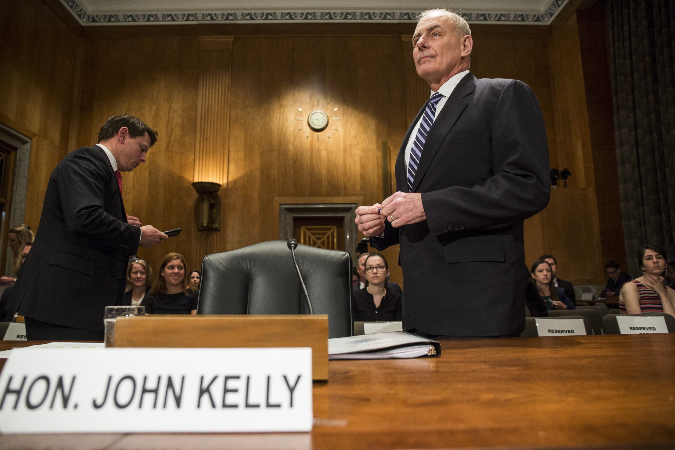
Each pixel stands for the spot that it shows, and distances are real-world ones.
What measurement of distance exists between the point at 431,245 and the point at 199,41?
7.50 metres

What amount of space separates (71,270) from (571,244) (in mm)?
6626

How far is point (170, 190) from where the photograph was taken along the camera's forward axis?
23.4ft

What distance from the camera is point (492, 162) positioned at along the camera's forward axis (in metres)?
1.26

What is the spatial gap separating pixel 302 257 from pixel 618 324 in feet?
7.21

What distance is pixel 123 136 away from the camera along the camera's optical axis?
215 centimetres

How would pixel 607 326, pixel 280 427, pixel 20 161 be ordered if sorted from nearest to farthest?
pixel 280 427
pixel 607 326
pixel 20 161

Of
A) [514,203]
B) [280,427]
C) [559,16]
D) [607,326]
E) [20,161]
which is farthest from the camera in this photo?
[559,16]

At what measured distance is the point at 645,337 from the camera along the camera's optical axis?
1026 mm

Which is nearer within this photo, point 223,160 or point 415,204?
point 415,204

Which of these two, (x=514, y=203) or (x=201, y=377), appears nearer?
(x=201, y=377)

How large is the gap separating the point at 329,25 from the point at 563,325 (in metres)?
6.40

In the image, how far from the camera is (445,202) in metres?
1.12

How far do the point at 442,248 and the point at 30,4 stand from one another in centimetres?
758

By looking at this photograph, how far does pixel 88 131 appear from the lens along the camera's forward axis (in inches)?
289

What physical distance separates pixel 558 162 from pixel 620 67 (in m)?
1.64

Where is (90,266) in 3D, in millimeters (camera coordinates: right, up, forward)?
(-1027, -171, 1867)

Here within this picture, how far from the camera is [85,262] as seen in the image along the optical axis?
1.86 metres

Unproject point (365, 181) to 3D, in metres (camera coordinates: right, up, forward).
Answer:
(0.45, 0.69, 7.23)

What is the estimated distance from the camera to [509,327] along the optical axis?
3.67ft

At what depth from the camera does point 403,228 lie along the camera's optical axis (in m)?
1.32

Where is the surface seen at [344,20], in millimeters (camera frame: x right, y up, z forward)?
(109, 3369, 7395)

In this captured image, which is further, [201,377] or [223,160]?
[223,160]
